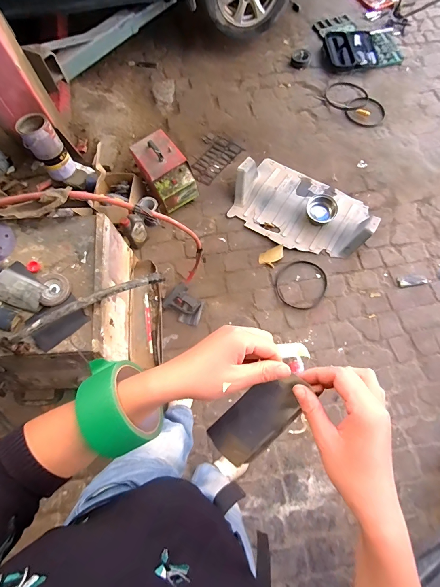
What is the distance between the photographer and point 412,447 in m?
1.248

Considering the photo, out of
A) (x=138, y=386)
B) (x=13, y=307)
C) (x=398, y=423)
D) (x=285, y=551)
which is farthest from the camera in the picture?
(x=398, y=423)

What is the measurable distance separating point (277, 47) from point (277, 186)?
3.961ft

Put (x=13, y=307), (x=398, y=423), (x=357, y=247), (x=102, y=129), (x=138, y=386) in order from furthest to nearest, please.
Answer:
(x=102, y=129)
(x=357, y=247)
(x=398, y=423)
(x=13, y=307)
(x=138, y=386)

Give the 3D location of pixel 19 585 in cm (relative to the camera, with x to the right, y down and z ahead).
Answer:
(-13.7, 20.0, 20.7)

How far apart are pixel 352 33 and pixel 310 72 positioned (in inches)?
17.04

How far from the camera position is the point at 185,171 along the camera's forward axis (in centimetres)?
156.1

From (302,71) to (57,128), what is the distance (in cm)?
161.3

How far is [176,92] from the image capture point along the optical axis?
6.656 feet

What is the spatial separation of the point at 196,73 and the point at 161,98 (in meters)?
0.340

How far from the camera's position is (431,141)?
180.2cm

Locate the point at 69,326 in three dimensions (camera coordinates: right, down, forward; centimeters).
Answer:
(-38.3, 8.4, 77.1)

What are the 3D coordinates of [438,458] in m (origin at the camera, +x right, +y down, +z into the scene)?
(0.905, 0.684, 1.257)

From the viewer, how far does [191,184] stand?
63.40 inches

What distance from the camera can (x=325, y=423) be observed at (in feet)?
0.954

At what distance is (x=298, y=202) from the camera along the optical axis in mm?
1664

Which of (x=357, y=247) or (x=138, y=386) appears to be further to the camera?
(x=357, y=247)

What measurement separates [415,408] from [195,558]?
135.7cm

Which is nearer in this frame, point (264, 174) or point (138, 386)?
point (138, 386)

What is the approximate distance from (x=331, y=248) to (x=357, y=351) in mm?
539

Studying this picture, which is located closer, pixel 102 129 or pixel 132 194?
pixel 132 194

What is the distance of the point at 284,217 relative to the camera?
5.440 ft

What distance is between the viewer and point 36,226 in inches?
32.65
